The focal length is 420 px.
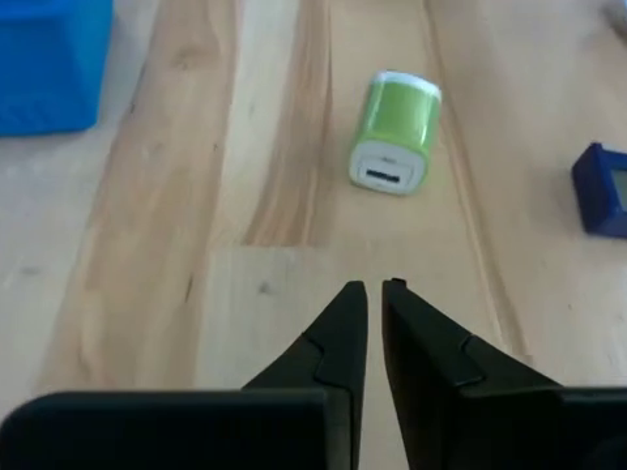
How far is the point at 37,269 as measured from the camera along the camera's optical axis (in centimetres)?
14.3

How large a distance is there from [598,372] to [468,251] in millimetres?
56

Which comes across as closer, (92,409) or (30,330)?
(92,409)

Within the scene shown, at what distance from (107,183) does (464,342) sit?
141mm

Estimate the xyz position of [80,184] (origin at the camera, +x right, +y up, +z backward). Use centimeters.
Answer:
(-8.5, 1.8, -16.1)

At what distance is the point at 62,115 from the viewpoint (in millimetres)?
161

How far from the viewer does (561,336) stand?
0.136 m

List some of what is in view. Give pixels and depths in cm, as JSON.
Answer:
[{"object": "blue tray", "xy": [5, 65], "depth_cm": 13.8}, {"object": "small green-and-white block", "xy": [393, 128], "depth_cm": 14.5}]

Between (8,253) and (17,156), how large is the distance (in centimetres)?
4.3

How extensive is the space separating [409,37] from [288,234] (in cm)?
13.4

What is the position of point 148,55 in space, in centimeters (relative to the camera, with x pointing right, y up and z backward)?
(-7.6, 8.3, -20.0)

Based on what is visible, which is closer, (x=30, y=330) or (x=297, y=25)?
(x=30, y=330)

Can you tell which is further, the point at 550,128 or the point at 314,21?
the point at 314,21

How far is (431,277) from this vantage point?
14.6 centimetres

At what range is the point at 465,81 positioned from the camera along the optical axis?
0.199 metres

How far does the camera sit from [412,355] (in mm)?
77

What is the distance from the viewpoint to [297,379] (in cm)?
6.1

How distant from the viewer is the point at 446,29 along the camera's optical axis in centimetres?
22.1
